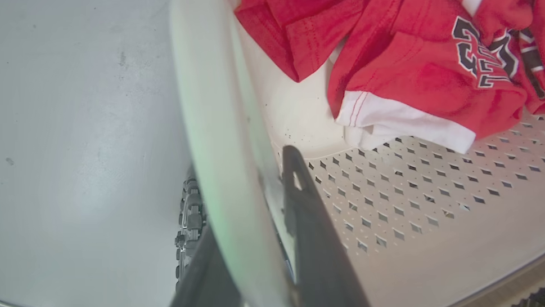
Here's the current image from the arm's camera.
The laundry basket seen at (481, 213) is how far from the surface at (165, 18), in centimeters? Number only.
24.6
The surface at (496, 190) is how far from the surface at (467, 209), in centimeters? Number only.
2.9
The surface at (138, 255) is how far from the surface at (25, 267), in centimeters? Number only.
9.3
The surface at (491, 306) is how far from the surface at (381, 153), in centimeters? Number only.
12.8
